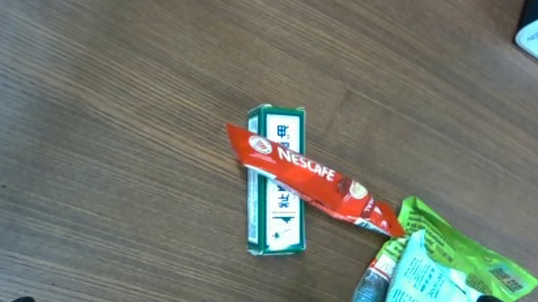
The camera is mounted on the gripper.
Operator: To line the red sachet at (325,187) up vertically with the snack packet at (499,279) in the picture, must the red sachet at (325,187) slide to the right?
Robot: yes
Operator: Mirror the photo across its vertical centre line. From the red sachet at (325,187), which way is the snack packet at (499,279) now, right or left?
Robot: left
